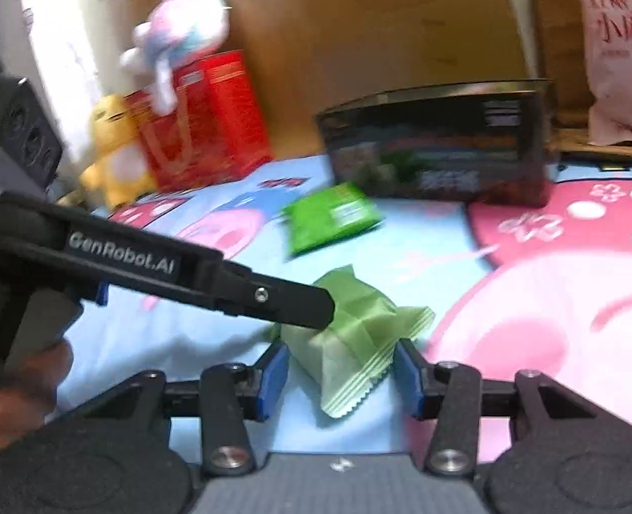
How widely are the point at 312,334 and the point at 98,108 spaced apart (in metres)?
0.658

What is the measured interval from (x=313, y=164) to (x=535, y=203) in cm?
32.3

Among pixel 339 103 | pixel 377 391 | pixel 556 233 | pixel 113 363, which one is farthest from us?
pixel 339 103

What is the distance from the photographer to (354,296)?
0.512 ft

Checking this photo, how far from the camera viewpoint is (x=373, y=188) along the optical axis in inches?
12.72

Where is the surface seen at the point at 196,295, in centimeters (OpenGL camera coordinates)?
(-3.7, -1.2, -11.0)

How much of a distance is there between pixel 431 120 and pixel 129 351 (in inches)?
10.73

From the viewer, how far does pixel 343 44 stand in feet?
1.528

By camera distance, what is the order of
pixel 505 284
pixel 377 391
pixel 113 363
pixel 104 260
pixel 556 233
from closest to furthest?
1. pixel 104 260
2. pixel 377 391
3. pixel 505 284
4. pixel 556 233
5. pixel 113 363

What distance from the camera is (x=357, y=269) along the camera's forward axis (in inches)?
9.28

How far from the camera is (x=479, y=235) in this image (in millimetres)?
225

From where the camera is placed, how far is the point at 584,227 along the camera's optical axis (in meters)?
0.194

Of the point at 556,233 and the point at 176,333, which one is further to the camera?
the point at 176,333

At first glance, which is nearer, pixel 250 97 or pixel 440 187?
pixel 440 187

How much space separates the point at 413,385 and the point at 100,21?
957 mm

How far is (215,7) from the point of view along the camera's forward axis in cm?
46.3

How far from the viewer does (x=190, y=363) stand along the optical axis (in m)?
0.203

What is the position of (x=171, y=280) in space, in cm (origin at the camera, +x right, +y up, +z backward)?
(-4.4, -0.7, -10.8)

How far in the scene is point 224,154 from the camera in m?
0.539

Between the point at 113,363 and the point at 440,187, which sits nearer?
the point at 113,363

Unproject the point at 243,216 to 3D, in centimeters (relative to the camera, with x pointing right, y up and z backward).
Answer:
(-7.6, 4.2, -38.7)

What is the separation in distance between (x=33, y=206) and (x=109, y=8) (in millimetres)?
839

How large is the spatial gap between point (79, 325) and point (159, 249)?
0.857 feet
